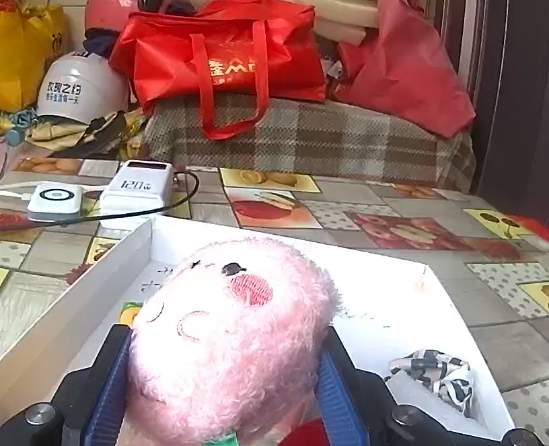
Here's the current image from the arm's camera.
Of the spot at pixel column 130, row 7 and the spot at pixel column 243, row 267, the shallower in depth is the spot at pixel column 243, row 267.
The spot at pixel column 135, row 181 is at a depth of 44.1 centimeters.
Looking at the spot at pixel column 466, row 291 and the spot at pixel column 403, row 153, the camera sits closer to the spot at pixel column 466, row 291.
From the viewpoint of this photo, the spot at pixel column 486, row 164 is 90.7 centimeters away.
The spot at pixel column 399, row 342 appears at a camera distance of 29.5 centimeters.
